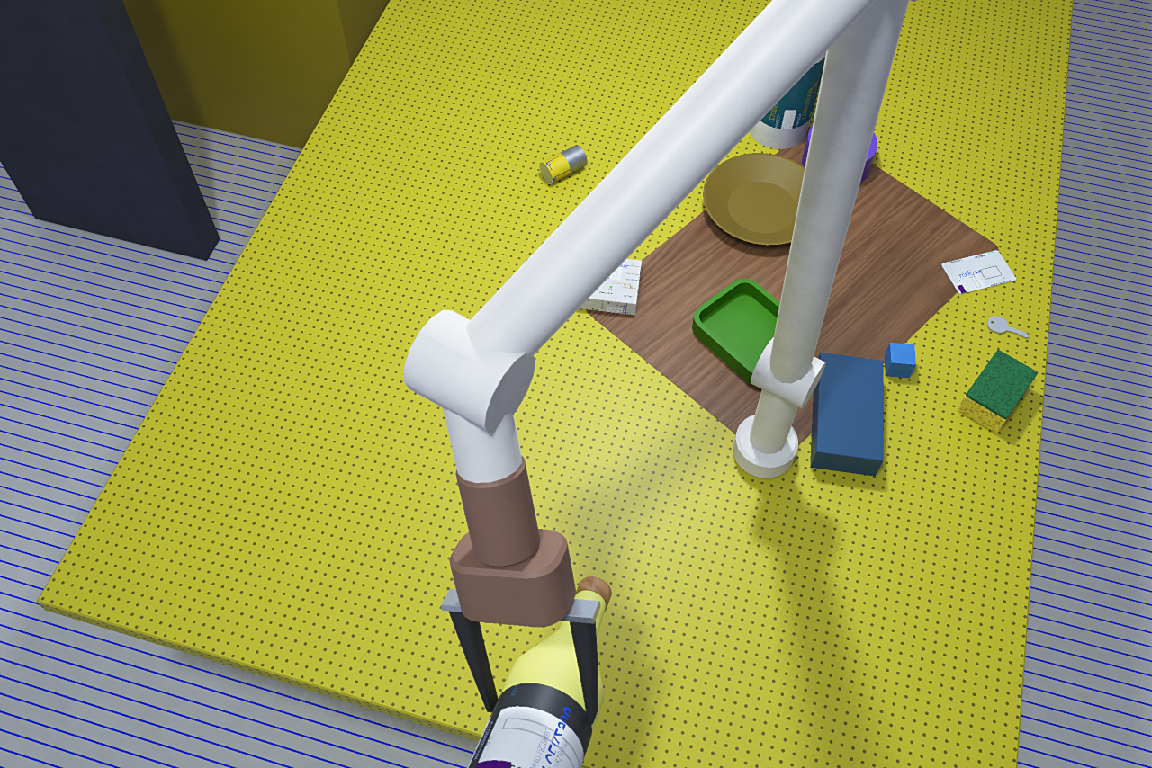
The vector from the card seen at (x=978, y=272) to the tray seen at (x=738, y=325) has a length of 0.35 m.
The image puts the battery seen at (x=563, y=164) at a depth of 1.55 m.
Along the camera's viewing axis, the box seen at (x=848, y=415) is 1.31 m out.
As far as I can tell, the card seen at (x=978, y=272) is 1.48 m from the camera.
